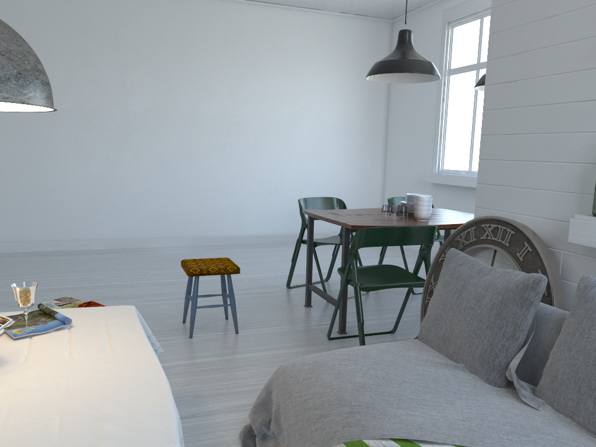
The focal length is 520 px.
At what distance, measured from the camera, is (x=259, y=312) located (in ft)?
15.6

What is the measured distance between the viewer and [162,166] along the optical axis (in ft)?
25.0

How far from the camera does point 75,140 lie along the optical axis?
716cm

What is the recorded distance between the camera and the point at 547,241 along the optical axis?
8.94 ft

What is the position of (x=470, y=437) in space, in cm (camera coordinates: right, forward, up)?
(58, 172, -68)

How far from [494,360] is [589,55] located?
152 centimetres

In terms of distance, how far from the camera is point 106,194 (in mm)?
7406

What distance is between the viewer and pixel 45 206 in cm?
715

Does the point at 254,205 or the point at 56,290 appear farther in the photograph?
the point at 254,205

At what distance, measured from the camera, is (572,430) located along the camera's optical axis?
1.81 meters

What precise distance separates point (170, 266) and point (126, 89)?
8.88 ft

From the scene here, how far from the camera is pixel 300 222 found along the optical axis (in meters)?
8.52

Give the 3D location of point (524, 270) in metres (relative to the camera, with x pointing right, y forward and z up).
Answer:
(1.20, 2.74, -0.20)

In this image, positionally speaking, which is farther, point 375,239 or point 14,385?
point 375,239

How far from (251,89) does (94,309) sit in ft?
19.8

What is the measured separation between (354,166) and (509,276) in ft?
21.6

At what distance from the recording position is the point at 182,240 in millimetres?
7866

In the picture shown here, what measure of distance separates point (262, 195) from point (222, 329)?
165 inches

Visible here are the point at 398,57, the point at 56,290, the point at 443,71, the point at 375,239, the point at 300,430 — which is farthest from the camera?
the point at 443,71

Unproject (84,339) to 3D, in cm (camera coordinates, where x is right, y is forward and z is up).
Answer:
(-85, 206, -43)

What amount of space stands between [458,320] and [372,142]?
6.69m

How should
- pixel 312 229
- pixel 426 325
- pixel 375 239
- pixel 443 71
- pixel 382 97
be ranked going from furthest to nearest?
pixel 382 97, pixel 443 71, pixel 312 229, pixel 375 239, pixel 426 325

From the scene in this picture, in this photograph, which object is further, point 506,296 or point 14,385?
point 506,296
